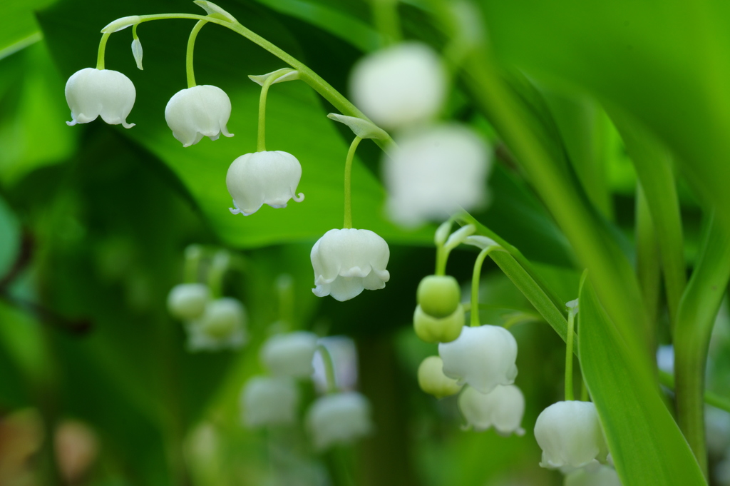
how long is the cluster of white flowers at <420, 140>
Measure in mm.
Roughly 13 mm at its longest.
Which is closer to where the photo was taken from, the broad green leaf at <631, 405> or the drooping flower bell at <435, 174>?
The drooping flower bell is closer to the camera.
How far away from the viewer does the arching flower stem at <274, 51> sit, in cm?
Maybe 11.8 cm.
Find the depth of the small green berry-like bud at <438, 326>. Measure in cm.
The depth is 10.4 cm.
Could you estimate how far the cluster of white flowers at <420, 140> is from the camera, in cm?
Maybe 7.5 cm.
